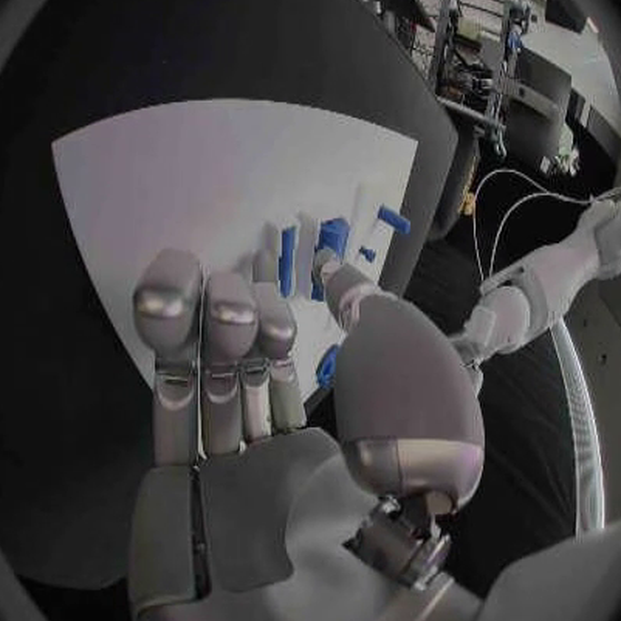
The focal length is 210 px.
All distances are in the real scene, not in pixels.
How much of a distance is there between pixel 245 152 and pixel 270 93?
3.3 centimetres

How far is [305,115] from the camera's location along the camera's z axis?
118 mm

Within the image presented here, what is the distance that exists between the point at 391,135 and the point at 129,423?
0.342m

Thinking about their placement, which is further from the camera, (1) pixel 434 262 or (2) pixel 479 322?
(1) pixel 434 262

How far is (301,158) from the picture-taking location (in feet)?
0.434

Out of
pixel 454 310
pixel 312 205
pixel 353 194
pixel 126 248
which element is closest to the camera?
pixel 126 248

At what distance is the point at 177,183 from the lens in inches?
3.29

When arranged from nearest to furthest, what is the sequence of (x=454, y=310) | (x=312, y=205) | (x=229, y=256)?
1. (x=229, y=256)
2. (x=312, y=205)
3. (x=454, y=310)

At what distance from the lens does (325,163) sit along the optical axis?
0.493ft

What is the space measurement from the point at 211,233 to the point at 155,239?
0.033 meters

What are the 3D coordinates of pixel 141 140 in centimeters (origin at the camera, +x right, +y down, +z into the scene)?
(-7.4, -6.0, 6.1)

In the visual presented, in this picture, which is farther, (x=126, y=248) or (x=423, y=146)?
(x=423, y=146)

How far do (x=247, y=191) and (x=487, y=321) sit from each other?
0.373 metres

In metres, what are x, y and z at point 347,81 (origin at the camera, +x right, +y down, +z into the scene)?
(0.030, -0.144, 0.125)

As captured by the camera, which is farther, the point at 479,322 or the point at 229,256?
the point at 479,322

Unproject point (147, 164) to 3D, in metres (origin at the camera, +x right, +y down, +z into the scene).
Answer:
(-0.074, -0.053, 0.069)

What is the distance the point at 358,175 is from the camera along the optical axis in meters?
0.188

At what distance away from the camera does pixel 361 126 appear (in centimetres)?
15.9

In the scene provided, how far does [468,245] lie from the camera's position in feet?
8.221

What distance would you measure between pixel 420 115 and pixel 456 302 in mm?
1926

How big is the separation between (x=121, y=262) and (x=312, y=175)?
5.27 inches

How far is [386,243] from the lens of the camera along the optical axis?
0.344 meters

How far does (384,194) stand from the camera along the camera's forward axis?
0.247m
